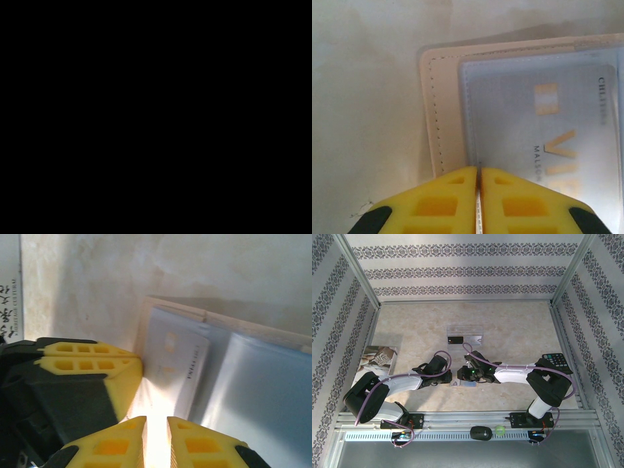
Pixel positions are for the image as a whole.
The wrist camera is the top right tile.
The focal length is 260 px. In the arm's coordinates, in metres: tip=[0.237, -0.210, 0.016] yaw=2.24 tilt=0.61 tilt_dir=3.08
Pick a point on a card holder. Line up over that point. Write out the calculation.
Card holder: at (444, 116)
Going straight down, the gripper lands at: (474, 176)
Gap right in the picture ≈ -0.012 m
Gap up in the picture ≈ 0.024 m
Picture right, in the arm's axes = (cos(yaw), sin(yaw)) = (cos(2.24), sin(2.24)) = (-0.620, 0.784)
Picture up, in the arm's axes = (-sin(yaw), cos(yaw)) = (-0.784, -0.620)
Move = gap right · picture right + gap up · picture up = -0.012 · (-0.620, 0.784) + 0.024 · (-0.784, -0.620) = (-0.011, -0.024) m
Goal = tip + move = (0.237, -0.210) + (-0.011, -0.024) = (0.226, -0.234) m
Length of the move = √((-0.011)² + (-0.024)²) = 0.026 m
Lined up already (within 0.02 m)? 0.026 ≥ 0.02, so no
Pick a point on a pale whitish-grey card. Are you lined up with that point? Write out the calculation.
Pale whitish-grey card: at (535, 122)
Going straight down, the gripper lands at: (474, 176)
Gap right in the picture ≈ 0.026 m
Gap up in the picture ≈ 0.019 m
Picture right, in the arm's axes = (cos(yaw), sin(yaw)) = (cos(2.24), sin(2.24)) = (-0.620, 0.784)
Picture up, in the arm's axes = (-sin(yaw), cos(yaw)) = (-0.784, -0.620)
Move = gap right · picture right + gap up · picture up = 0.026 · (-0.620, 0.784) + 0.019 · (-0.784, -0.620) = (-0.031, 0.009) m
Goal = tip + move = (0.237, -0.210) + (-0.031, 0.009) = (0.206, -0.201) m
Length of the move = √((-0.031)² + 0.009²) = 0.032 m
Lined up (within 0.02 m)? 0.032 ≥ 0.02, so no
